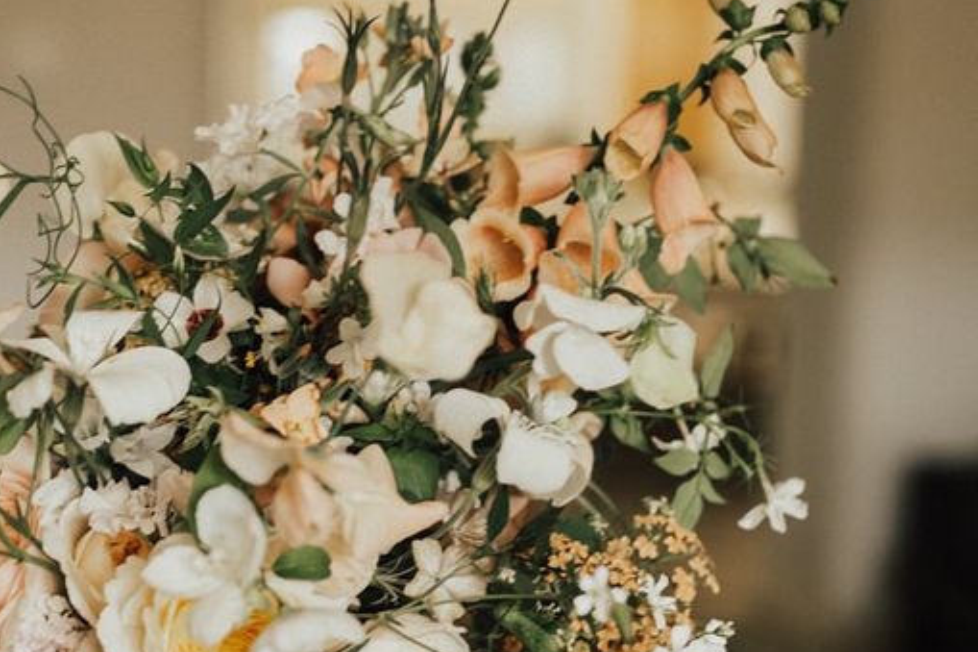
The depth of the flower bud seen at (679, 210) is 34 in.
Going straight from the sweet pea flower seen at (104, 370) to the flower bud seen at (679, 210) covers 9 in.
The sweet pea flower seen at (104, 370) appears at a camera distance of 33 in.
